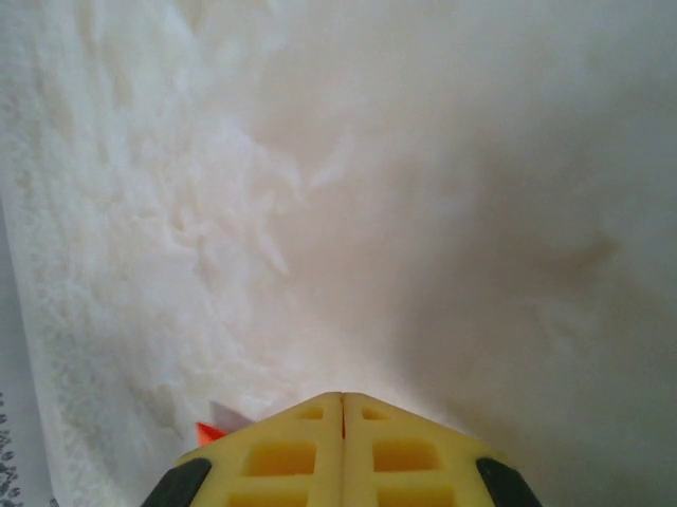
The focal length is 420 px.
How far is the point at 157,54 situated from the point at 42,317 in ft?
1.37

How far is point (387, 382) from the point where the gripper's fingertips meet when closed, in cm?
1.6

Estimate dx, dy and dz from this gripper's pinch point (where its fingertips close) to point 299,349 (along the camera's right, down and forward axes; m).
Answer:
(-0.013, -0.007, 0.035)

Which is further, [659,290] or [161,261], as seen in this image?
[161,261]

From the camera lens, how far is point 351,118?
10.0cm

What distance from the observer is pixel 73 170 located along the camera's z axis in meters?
0.28

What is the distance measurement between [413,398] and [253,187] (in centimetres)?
8.0

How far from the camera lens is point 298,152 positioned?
11.5 cm

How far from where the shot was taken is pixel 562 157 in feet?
0.23

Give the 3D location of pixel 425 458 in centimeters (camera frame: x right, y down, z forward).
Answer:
(1.5, 3.5, 7.1)

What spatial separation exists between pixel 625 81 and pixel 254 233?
0.10 meters

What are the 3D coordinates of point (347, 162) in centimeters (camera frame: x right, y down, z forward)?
(0.2, -2.4, 10.3)

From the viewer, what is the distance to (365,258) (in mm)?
103

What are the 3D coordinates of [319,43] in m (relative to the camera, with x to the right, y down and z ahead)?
(-0.005, -0.054, 0.103)

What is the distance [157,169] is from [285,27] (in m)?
0.10

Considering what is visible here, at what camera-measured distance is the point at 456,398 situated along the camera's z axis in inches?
3.55

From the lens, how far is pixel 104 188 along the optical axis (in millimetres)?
241

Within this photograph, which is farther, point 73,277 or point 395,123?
point 73,277

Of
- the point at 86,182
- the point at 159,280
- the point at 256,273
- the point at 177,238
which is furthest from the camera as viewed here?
the point at 86,182

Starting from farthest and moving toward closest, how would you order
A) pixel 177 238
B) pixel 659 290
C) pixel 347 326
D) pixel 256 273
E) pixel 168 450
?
1. pixel 168 450
2. pixel 177 238
3. pixel 256 273
4. pixel 347 326
5. pixel 659 290

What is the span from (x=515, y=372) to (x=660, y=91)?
52 mm

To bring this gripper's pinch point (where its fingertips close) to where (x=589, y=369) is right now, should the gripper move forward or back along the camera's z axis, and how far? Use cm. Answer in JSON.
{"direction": "back", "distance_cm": 2.3}

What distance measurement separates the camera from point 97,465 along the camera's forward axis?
1.206ft

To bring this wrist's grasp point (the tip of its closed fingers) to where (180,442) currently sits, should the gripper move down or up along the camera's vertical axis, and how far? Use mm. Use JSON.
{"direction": "down", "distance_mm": 60}

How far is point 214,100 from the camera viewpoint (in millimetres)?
142

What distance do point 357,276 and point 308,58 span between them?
5.8cm

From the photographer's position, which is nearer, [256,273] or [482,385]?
[482,385]
